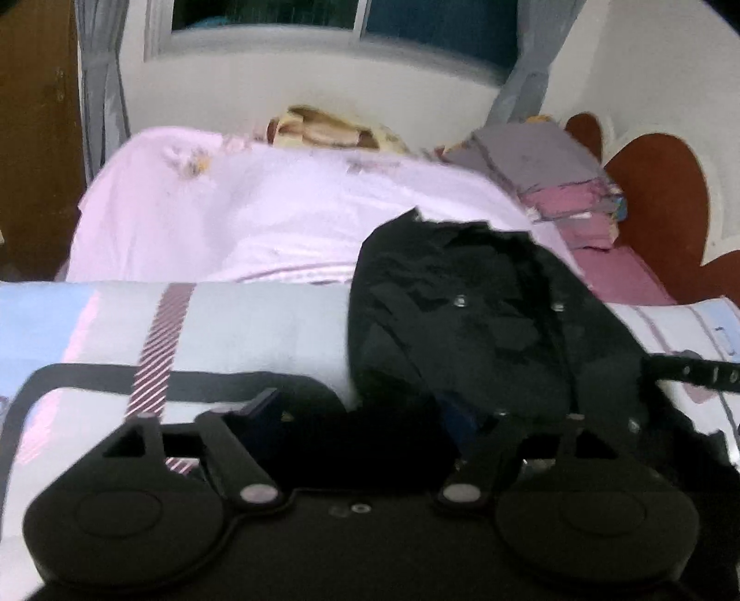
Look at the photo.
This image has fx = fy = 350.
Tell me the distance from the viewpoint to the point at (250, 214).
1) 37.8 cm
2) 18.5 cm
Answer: 1)
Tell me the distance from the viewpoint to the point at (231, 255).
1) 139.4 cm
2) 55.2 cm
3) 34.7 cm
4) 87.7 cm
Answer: 3)
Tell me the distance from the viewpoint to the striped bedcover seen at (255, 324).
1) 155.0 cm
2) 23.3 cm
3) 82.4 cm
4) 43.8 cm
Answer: 2)
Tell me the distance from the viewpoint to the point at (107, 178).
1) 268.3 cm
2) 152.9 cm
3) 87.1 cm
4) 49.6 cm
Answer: 4)
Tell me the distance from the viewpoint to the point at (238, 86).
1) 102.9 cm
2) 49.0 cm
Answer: 1)
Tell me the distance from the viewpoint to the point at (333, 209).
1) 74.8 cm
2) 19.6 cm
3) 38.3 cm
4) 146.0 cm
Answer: 3)
